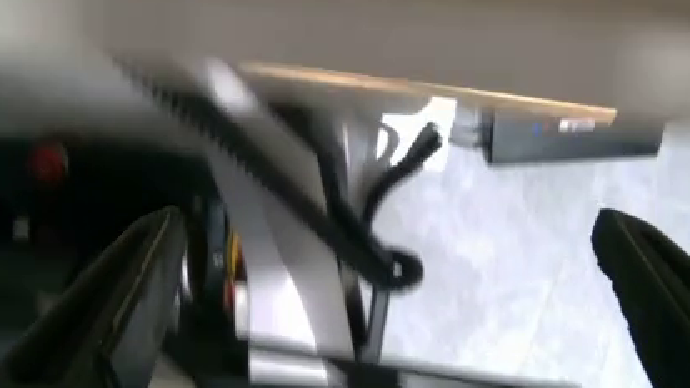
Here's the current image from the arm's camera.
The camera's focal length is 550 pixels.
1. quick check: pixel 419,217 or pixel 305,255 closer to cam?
Should be pixel 305,255.
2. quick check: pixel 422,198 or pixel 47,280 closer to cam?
Should be pixel 47,280.
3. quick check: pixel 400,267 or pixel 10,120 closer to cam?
Should be pixel 10,120.
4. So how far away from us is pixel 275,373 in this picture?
About 28.6 centimetres.
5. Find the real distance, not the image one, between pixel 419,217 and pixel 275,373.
Roughly 53.3 centimetres.
